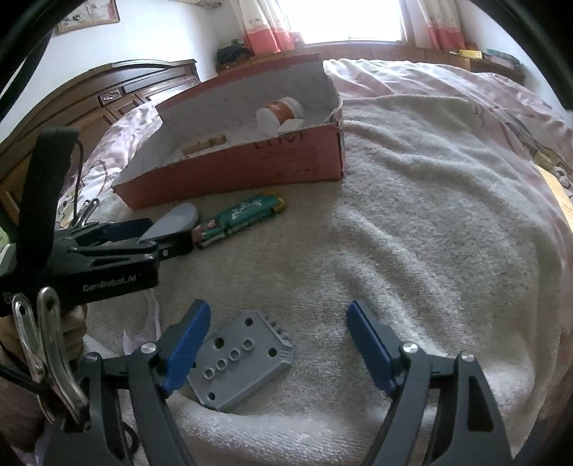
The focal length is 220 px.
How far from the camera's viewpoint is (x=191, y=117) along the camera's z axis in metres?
0.294

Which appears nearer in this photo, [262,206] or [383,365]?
[383,365]

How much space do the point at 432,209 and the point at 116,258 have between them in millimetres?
214

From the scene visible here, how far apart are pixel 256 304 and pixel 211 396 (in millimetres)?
65

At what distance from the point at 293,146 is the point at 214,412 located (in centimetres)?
18.3

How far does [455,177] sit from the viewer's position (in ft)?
0.438

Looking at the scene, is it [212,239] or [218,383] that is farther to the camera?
[212,239]

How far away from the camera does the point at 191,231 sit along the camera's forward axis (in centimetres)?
17.4

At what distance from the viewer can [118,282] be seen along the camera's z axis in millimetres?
99

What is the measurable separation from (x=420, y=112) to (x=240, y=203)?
27.7cm

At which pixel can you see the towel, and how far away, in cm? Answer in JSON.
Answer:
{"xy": [411, 222], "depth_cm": 13.2}

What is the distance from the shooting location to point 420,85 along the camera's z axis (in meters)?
0.247

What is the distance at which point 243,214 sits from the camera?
16.8cm

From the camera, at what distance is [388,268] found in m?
0.120

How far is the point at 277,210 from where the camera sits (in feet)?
0.556

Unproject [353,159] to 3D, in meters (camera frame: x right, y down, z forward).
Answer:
(0.072, -0.081, 0.186)

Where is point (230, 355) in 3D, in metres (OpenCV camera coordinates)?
(-0.026, 0.061, 0.111)

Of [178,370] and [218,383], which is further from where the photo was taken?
[218,383]
